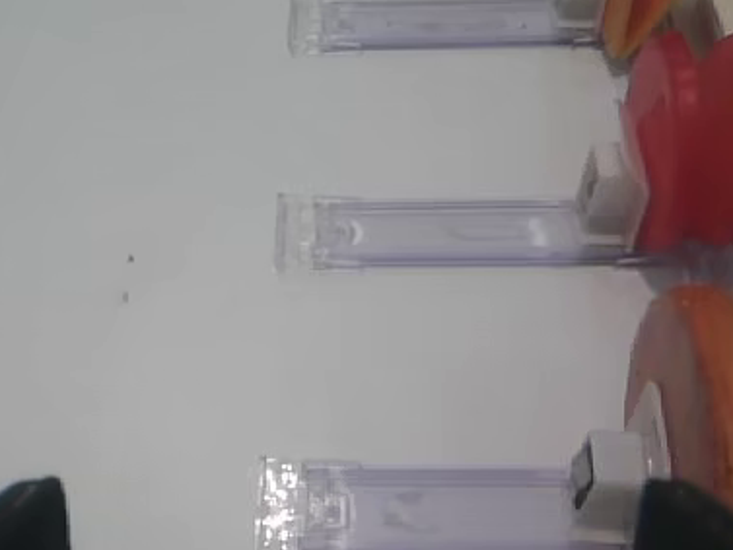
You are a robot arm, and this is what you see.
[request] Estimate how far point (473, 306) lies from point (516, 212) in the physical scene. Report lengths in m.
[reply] 0.053
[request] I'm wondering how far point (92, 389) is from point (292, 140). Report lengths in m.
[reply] 0.150
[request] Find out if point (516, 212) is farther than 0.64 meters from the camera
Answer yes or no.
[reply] No
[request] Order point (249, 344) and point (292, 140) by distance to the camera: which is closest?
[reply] point (249, 344)
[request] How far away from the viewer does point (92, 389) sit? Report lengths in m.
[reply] 0.365
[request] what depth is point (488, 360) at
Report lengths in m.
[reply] 0.369
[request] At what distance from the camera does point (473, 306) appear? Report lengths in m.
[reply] 0.385
